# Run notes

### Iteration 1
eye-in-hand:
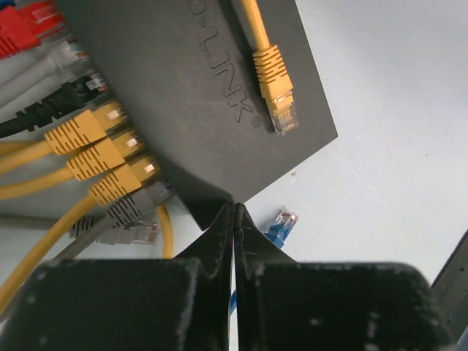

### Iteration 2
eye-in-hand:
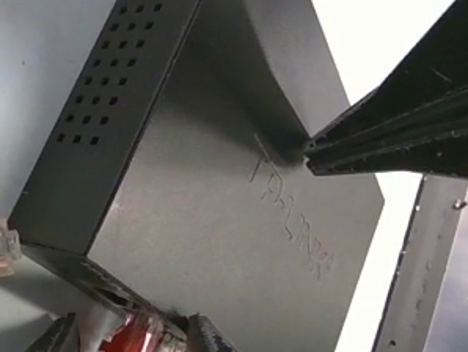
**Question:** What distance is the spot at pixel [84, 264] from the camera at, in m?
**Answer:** 0.121 meters

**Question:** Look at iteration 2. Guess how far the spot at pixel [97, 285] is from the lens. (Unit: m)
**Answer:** 0.137 meters

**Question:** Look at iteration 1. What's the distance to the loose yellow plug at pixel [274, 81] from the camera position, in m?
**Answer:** 0.136 meters

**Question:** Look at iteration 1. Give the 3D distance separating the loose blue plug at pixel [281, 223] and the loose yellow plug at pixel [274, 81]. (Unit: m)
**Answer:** 0.102 meters

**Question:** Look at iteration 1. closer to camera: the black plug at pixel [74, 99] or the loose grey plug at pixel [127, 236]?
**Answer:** the black plug

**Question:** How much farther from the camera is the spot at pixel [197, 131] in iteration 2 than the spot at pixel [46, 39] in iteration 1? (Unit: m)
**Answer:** 0.035 meters

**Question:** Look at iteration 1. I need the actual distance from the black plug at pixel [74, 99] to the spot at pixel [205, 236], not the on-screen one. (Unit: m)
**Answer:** 0.080 meters

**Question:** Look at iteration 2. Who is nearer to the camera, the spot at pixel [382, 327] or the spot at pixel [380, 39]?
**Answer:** the spot at pixel [380, 39]

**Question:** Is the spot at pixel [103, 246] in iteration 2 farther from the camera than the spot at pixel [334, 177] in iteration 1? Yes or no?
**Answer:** no

